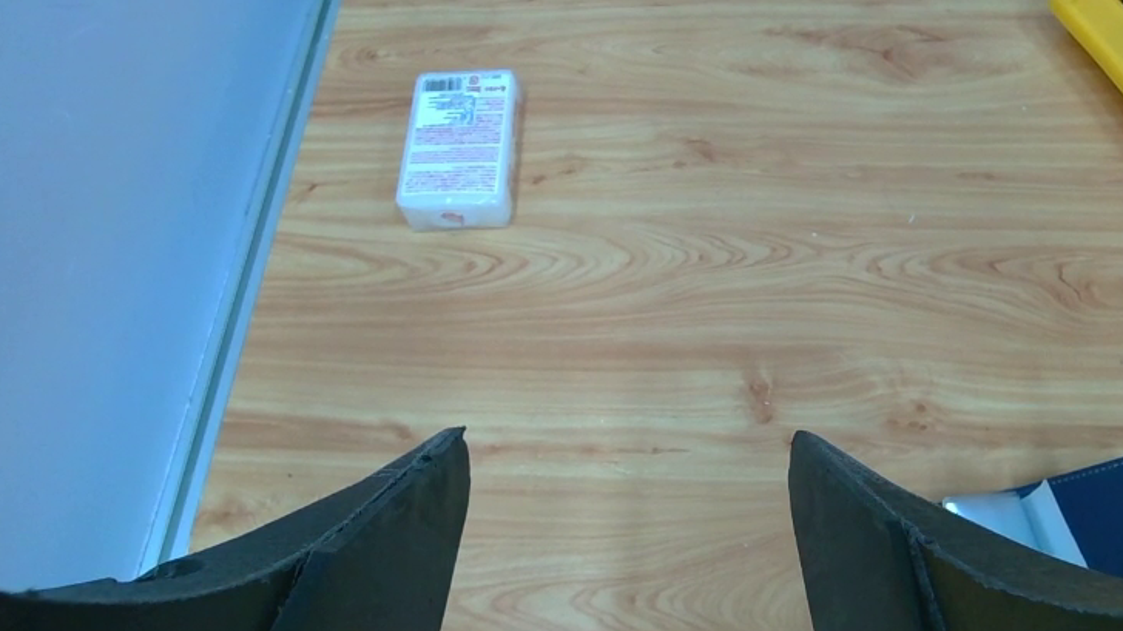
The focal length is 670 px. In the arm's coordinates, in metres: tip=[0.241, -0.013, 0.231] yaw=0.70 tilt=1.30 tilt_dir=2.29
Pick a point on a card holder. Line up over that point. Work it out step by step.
Card holder: pixel (1119, 508)
Where the gripper would land: (656, 565)
Offset right in the picture ≈ 0.223 m
Offset up in the picture ≈ 0.021 m
Picture right, in the arm's axes = (cos(yaw), sin(yaw)) = (cos(0.70), sin(0.70)) = (0.765, 0.644)
Picture up, in the arm's axes = (-sin(yaw), cos(yaw)) = (-0.644, 0.765)
Move = offset right × picture right + offset up × picture up = 0.223 × (0.765, 0.644) + 0.021 × (-0.644, 0.765) = (0.157, 0.160) m
Goal = tip + move = (0.241, -0.013) + (0.157, 0.160) = (0.398, 0.147) m
Distance to move = √(0.157² + 0.160²) = 0.224 m
Lined up before the move (within 0.02 m)? 0.224 ≥ 0.02, so no
